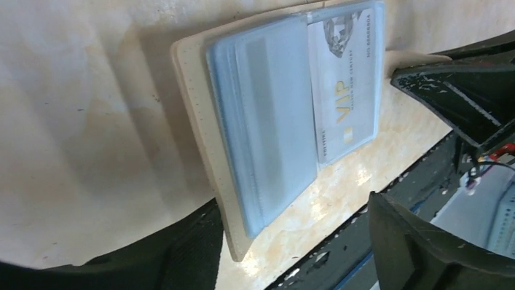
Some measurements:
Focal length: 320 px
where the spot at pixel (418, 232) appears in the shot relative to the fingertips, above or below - Below.
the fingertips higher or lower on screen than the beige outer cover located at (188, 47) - Lower.
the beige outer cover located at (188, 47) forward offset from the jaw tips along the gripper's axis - 0.015 meters.
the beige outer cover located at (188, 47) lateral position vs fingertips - Left: 0.038 meters.
